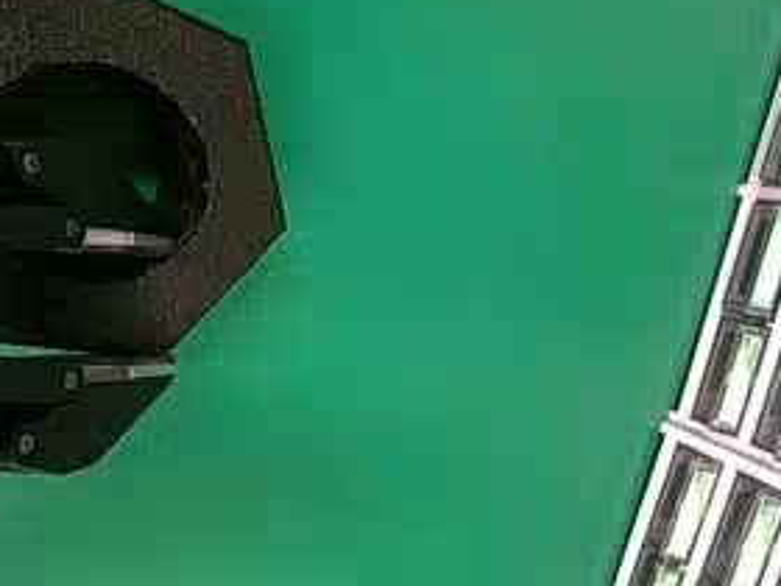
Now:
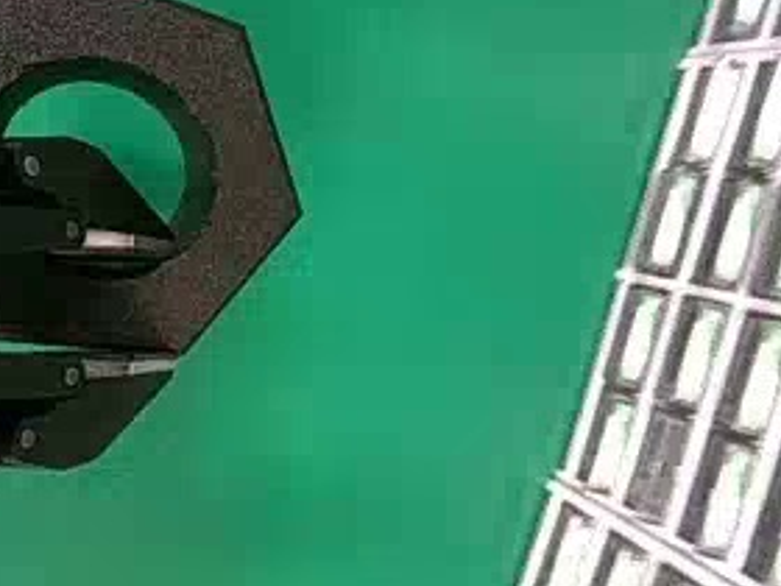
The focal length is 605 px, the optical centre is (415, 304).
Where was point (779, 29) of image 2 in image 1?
out of view
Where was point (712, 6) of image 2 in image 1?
out of view
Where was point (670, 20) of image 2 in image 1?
out of view
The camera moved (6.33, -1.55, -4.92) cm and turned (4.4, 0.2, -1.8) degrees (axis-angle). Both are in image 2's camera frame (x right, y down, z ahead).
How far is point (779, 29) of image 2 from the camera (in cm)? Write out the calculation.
Same point in image 1: out of view, so can't triangulate
Depth ≈ 39.3 cm
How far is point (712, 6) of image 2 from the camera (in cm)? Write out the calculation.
Same point in image 1: out of view, so can't triangulate
Depth ≈ 43.2 cm
